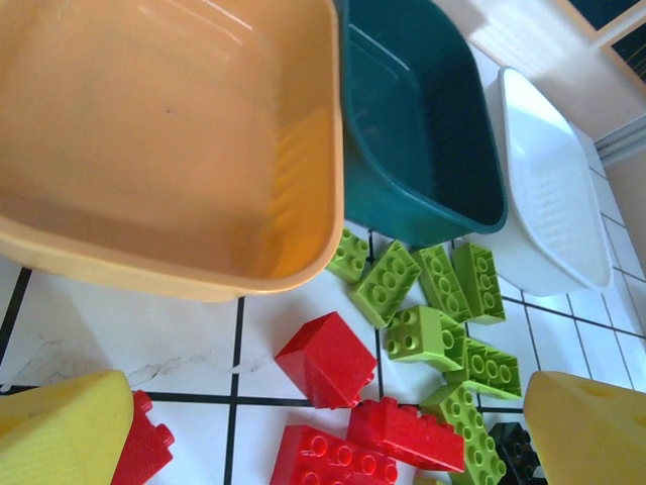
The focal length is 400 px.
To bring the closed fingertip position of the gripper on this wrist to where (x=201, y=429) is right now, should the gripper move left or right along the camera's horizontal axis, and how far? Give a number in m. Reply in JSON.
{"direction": "left", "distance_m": 0.058}

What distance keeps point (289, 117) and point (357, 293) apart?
0.13 m

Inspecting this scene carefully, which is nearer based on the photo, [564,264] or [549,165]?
[564,264]

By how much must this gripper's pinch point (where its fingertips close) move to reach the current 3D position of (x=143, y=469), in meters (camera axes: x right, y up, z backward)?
(-0.071, -0.054, -0.061)

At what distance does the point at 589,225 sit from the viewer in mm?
424

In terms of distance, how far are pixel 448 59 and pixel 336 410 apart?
0.35 m

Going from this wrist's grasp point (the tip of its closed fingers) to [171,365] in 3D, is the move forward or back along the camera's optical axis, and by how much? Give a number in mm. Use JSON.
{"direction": "forward", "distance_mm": 96}

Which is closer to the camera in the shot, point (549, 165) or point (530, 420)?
point (530, 420)

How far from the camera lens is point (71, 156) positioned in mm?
195

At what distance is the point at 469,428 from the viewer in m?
0.26

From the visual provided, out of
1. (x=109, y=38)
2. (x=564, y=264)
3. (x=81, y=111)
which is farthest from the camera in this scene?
(x=564, y=264)

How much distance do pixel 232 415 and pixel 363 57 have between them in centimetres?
33.7

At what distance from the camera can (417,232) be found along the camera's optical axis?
0.29 m

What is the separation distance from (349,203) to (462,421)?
0.16m

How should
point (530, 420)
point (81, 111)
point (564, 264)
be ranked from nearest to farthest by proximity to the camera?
1. point (530, 420)
2. point (81, 111)
3. point (564, 264)

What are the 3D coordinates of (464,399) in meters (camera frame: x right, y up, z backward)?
(0.095, -0.102, -0.262)

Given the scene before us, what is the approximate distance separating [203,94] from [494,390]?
11.22 inches

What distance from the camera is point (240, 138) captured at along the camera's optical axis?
260mm

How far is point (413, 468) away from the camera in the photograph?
0.25 m

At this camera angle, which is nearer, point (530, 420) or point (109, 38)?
point (530, 420)

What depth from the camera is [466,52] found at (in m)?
0.38

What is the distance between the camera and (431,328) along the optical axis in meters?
0.26

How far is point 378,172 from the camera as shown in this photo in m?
0.22

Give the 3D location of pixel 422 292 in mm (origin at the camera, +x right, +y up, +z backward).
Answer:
(79, -37, -313)

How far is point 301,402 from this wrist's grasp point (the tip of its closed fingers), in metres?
0.14

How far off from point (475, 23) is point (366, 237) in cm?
45.0

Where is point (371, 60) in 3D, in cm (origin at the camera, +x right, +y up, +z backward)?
(5.0, 18.2, -39.2)
